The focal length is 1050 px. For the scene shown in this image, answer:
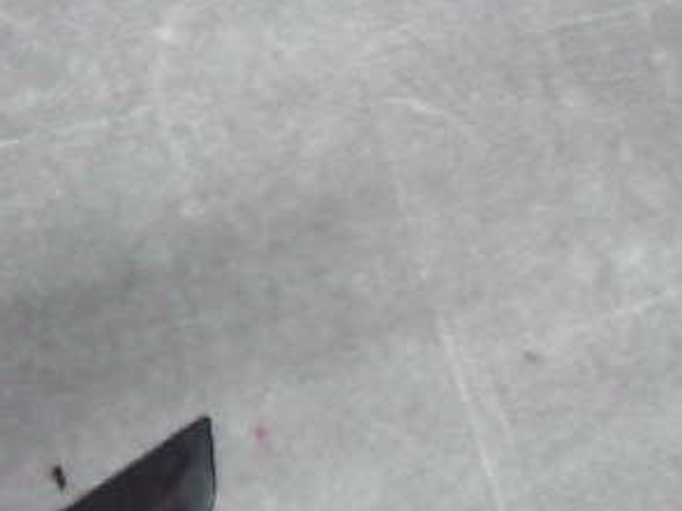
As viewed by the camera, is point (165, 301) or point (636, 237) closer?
point (165, 301)

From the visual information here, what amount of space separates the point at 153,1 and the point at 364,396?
0.370 feet

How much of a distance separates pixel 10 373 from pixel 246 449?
5.5cm

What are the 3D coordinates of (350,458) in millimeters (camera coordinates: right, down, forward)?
(3, 49, 258)

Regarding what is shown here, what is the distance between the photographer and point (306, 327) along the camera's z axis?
0.860ft

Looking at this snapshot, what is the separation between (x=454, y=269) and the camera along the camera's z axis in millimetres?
270

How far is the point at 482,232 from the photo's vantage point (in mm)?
273

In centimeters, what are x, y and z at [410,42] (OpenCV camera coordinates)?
(1.8, -5.7, 28.1)

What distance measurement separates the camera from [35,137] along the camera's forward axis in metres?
0.261

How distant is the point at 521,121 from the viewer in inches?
11.06

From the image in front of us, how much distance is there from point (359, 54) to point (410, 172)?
3.5 cm

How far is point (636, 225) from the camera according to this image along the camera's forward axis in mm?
280

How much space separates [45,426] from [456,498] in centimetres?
9.6

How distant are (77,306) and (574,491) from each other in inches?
5.05

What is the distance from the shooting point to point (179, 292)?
0.851 feet

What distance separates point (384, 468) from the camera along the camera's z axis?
25.8cm

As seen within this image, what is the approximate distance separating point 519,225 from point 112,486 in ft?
0.589

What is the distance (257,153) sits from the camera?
0.269 metres

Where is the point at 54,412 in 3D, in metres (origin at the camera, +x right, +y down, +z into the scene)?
(-0.063, 0.035, 0.250)
